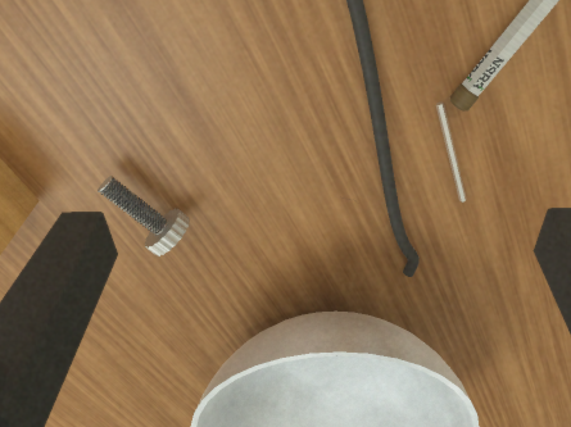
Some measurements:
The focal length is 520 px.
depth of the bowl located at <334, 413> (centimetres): 35.7
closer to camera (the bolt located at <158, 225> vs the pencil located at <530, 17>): pencil
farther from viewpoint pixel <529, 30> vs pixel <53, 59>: pixel <53, 59>
